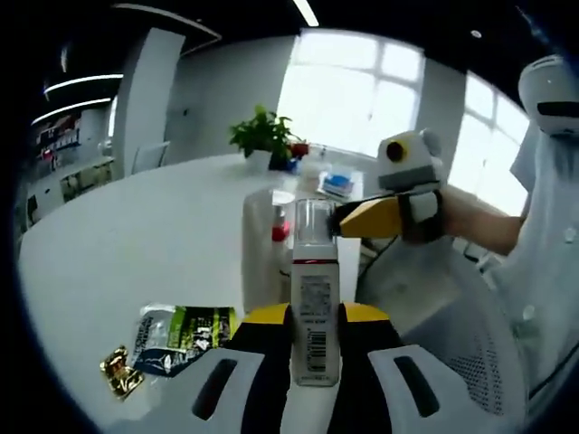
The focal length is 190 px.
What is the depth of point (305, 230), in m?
0.119
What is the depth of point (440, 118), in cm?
171.2
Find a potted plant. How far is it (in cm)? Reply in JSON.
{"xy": [262, 136], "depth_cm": 88.0}
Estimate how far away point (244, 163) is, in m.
1.194
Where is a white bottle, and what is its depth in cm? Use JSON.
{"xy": [315, 316], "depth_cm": 10.0}
